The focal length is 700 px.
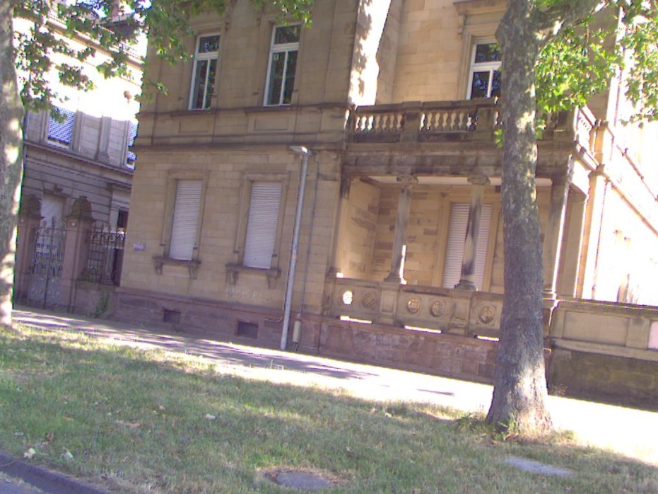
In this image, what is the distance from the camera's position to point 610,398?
40.8ft

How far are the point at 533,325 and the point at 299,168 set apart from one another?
9791 mm

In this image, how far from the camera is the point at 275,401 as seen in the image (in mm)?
8649

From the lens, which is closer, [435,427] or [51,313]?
[435,427]

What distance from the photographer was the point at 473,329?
1396cm

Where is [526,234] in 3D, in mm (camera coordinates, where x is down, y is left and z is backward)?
(-134, -2252, -7918)

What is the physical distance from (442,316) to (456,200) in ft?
8.68

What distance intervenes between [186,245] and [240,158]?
279 centimetres

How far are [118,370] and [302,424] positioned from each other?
11.9 ft

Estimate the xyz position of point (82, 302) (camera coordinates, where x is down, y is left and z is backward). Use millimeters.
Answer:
(1580, 7249, -20637)

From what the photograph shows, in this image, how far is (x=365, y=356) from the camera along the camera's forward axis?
15.1 m

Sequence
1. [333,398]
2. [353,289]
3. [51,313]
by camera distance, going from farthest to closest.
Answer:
[51,313] → [353,289] → [333,398]

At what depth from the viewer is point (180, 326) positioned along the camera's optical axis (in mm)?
18216

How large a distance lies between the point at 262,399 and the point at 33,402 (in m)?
2.67

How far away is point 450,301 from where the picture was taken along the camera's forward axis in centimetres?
1431

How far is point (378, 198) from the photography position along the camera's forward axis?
17.7 metres

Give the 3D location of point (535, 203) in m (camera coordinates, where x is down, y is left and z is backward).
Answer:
(-0.48, -2.39, -8.07)

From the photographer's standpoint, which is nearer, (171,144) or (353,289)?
(353,289)

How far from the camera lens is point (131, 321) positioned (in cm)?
1921

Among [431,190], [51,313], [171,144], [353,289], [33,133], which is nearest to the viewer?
[353,289]

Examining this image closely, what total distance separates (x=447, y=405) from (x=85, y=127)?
2199 cm

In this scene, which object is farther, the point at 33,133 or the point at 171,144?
the point at 33,133

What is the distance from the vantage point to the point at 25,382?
8153 millimetres
